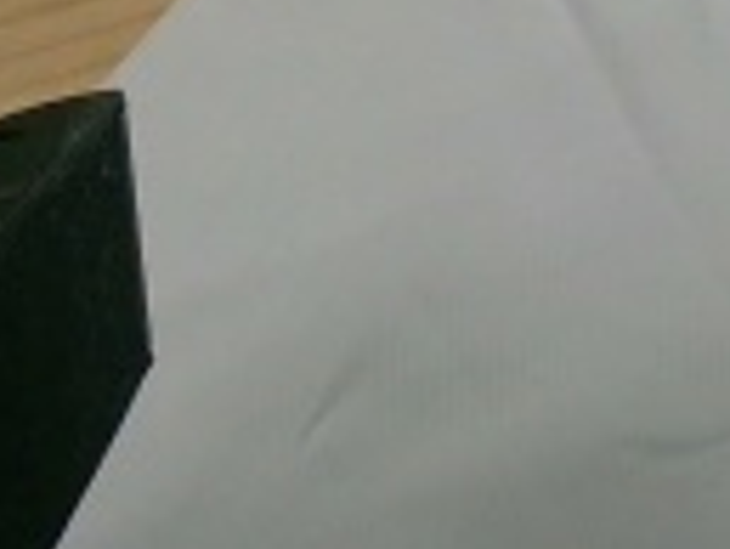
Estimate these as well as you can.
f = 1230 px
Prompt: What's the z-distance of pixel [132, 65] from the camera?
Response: 18.8 cm

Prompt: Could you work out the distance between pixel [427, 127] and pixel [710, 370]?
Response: 5.3 cm

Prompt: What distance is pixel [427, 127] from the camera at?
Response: 17.7 cm

